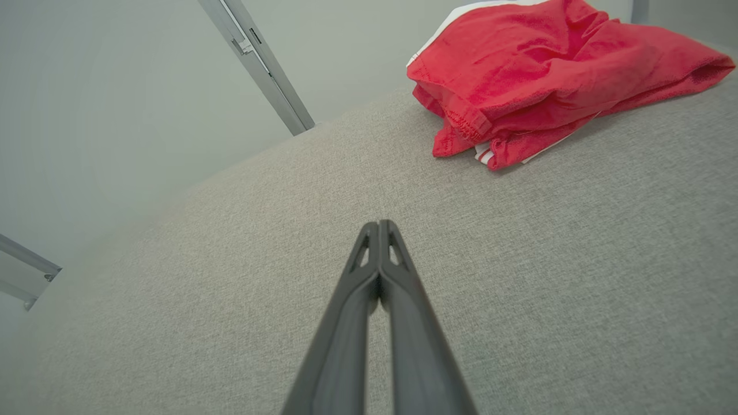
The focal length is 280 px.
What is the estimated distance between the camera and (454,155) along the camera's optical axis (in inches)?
9.55

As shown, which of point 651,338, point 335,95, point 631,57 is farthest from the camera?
point 335,95

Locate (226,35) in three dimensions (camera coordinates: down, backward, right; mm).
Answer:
(-361, -594, -299)

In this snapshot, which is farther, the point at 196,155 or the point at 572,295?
the point at 196,155

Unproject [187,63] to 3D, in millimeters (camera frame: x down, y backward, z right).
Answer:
(-312, -612, -396)

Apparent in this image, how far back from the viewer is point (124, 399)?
0.224 metres

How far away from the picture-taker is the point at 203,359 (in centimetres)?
21.4

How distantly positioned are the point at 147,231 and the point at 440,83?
441 mm

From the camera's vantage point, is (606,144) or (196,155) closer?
(606,144)

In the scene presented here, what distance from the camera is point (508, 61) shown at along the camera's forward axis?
0.687ft

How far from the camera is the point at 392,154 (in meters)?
0.278

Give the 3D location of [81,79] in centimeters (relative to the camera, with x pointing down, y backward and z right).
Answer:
(-27.6, -59.0, -62.5)

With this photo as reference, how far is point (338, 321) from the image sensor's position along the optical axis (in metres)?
0.065

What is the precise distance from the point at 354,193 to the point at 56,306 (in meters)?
0.490

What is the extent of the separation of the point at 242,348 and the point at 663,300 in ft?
0.827

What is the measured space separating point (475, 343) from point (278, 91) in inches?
27.14

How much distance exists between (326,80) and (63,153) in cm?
68.8

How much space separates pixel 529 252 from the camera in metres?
0.169

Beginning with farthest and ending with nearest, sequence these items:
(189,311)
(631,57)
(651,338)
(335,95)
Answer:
(335,95)
(189,311)
(631,57)
(651,338)

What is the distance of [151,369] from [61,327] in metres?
0.242

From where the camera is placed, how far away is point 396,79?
69.8 cm

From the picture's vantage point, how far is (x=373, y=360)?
0.167 m

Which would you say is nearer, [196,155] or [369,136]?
[369,136]
